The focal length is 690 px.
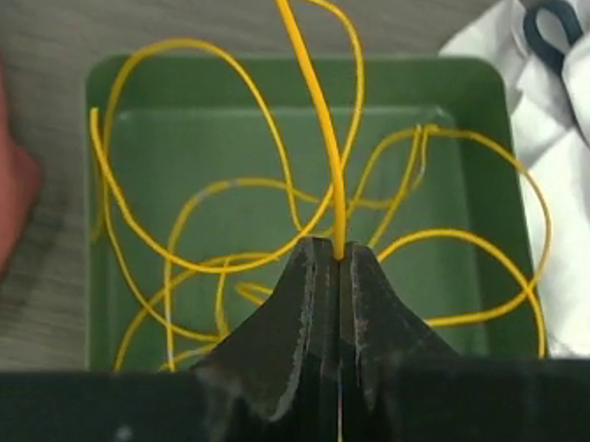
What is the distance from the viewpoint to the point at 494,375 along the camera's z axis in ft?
0.111

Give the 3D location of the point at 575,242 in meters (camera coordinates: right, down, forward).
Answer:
(0.129, 0.010, 0.310)

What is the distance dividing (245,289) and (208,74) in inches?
3.91

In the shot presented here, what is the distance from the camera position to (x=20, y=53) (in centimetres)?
33.6

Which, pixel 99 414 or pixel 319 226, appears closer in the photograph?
pixel 99 414

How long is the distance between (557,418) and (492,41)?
0.372 m

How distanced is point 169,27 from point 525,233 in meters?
0.202

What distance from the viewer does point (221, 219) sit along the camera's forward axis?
1.086ft

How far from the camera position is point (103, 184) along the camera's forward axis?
0.306m

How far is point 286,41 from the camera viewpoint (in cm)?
36.1

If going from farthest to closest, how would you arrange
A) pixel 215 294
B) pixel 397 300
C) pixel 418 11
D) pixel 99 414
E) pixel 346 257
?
pixel 418 11, pixel 215 294, pixel 346 257, pixel 397 300, pixel 99 414

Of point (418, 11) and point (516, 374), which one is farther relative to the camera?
point (418, 11)

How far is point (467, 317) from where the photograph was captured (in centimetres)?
33.1

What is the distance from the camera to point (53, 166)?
0.327m

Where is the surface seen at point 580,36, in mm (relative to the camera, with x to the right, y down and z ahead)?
(146, -95, 339)

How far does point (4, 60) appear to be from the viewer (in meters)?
0.334

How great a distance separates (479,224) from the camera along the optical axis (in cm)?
33.6

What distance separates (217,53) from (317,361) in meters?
0.226

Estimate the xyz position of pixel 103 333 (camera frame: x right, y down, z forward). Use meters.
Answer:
(-0.078, 0.046, 0.293)

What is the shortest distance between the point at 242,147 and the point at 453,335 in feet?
0.452

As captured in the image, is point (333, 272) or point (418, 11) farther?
point (418, 11)

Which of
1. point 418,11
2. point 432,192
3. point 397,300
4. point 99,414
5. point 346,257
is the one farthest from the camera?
point 418,11

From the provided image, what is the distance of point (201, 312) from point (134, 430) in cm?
29.1
